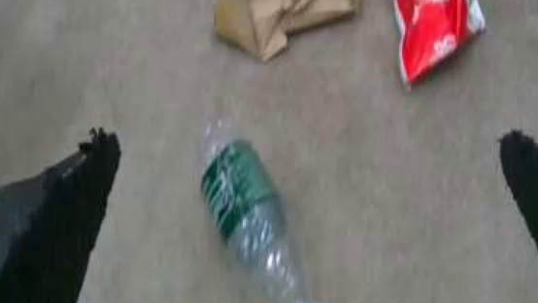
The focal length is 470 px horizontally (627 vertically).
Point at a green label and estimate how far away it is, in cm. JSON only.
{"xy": [234, 182], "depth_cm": 39.8}
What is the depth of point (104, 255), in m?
0.472
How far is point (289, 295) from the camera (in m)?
0.391
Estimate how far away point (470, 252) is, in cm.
39.1
